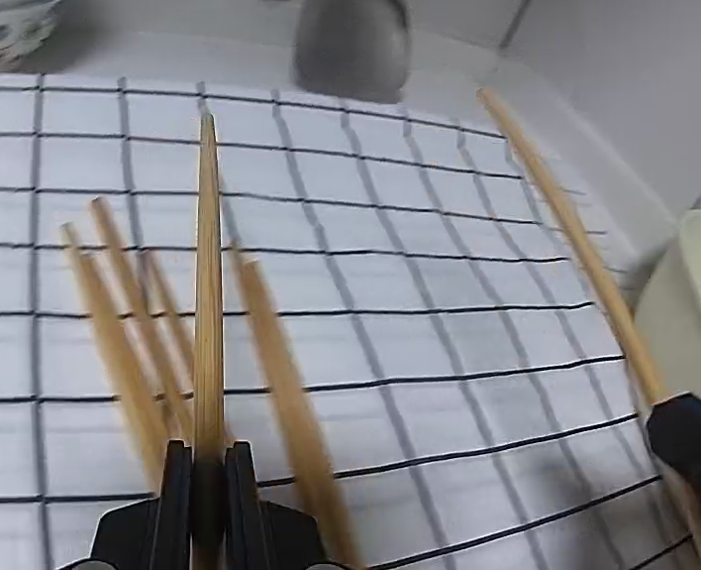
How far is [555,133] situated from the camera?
21.42 inches

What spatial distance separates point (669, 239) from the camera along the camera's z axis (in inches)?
17.90

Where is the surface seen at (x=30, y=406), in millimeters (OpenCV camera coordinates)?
(-110, 43, 187)

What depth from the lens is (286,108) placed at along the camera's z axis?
0.366m

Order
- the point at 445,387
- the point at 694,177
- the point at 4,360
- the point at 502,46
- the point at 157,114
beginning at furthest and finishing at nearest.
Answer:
1. the point at 502,46
2. the point at 694,177
3. the point at 157,114
4. the point at 445,387
5. the point at 4,360

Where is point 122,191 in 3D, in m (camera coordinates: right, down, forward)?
(-0.111, -0.047, 0.282)

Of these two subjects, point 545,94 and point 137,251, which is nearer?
point 137,251

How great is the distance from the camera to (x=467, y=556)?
220mm

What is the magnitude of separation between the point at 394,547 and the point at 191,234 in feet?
0.550

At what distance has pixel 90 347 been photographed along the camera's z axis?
0.215m

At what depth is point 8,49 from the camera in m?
0.287

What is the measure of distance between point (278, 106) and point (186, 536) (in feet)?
1.039

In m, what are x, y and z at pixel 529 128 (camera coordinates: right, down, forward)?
(0.181, -0.151, 0.568)

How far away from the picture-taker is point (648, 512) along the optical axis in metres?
0.277

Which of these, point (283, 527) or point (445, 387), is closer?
point (283, 527)

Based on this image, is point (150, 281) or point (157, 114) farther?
point (157, 114)

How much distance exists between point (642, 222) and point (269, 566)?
1.583ft

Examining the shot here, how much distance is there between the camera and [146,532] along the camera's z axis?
0.282 ft

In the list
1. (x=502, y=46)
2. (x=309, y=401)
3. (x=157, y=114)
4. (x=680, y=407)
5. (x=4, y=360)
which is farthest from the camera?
(x=502, y=46)

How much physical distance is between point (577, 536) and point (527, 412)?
6.7 centimetres

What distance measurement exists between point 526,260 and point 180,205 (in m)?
0.218

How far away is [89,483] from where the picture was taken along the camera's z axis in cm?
17.9

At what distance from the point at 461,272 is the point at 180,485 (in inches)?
10.46
